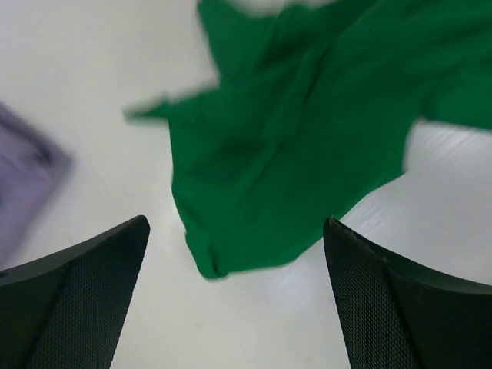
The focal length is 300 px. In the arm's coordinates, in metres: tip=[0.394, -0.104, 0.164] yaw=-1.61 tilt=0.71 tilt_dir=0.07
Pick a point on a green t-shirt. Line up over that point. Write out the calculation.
Green t-shirt: pixel (307, 131)
Going straight down, the gripper lands at: (254, 179)
Offset right in the picture ≈ 0.048 m
Offset up in the picture ≈ 0.045 m
Picture right, in the arm's axes = (cos(yaw), sin(yaw)) = (cos(-1.61), sin(-1.61)) = (-0.039, -0.999)
Picture up, in the arm's axes = (-sin(yaw), cos(yaw)) = (0.999, -0.039)
Move = offset right × picture right + offset up × picture up = 0.048 × (-0.039, -0.999) + 0.045 × (0.999, -0.039) = (0.043, -0.050) m
New position = tip + move = (0.394, -0.104) + (0.043, -0.050) = (0.437, -0.154) m
Distance to move = √(0.043² + (-0.050)²) = 0.066 m
Lined up before the move (within 0.02 m)? 0.066 ≥ 0.02, so no
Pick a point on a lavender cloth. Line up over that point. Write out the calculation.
Lavender cloth: pixel (23, 192)
Going straight down, the gripper lands at: (254, 179)
Offset right in the picture ≈ -0.221 m
Offset up in the picture ≈ -0.014 m
Picture right, in the arm's axes = (cos(yaw), sin(yaw)) = (cos(-1.61), sin(-1.61)) = (-0.039, -0.999)
Picture up, in the arm's axes = (-sin(yaw), cos(yaw)) = (0.999, -0.039)
Move = offset right × picture right + offset up × picture up = -0.221 × (-0.039, -0.999) + (-0.014) × (0.999, -0.039) = (-0.005, 0.221) m
New position = tip + move = (0.394, -0.104) + (-0.005, 0.221) = (0.389, 0.117) m
Distance to move = √((-0.005)² + 0.221²) = 0.221 m
Lined up before the move (within 0.02 m)? 0.221 ≥ 0.02, so no
